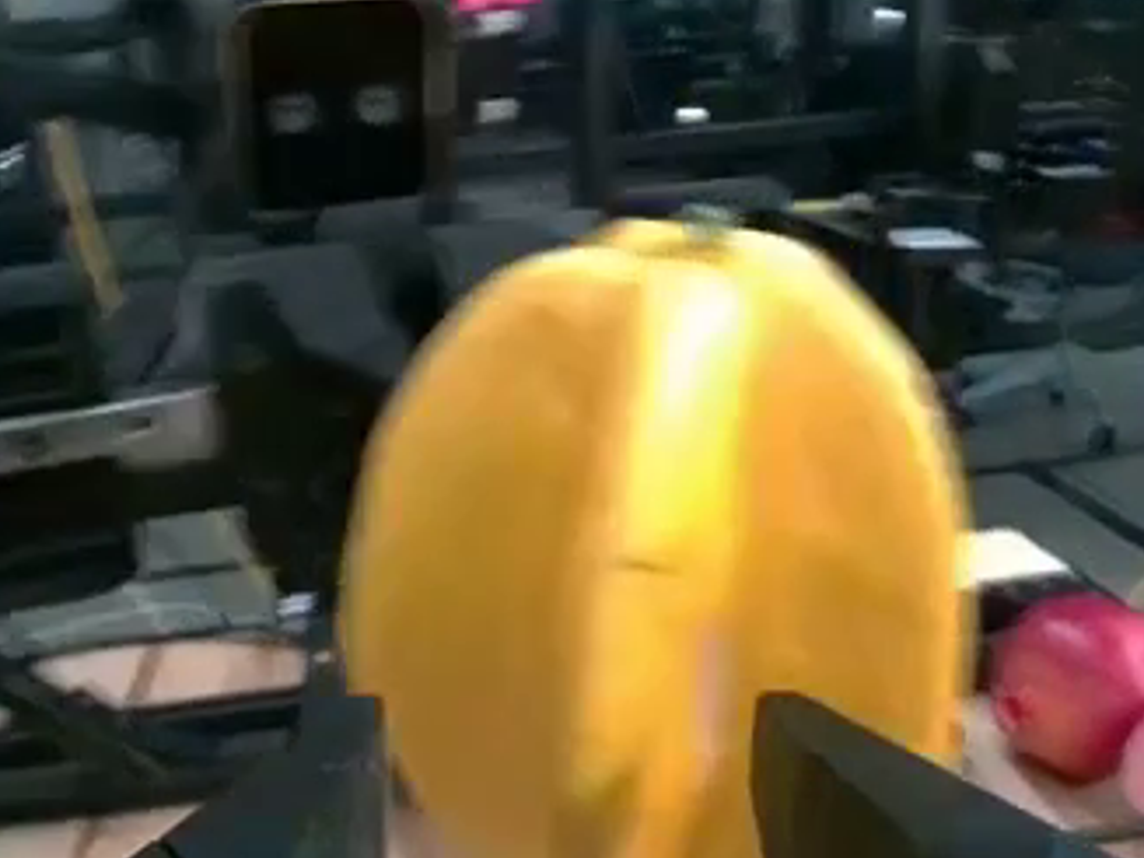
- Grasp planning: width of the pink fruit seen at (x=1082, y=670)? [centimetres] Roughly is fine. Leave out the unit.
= 8
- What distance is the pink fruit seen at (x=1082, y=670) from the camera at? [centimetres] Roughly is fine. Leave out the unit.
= 48
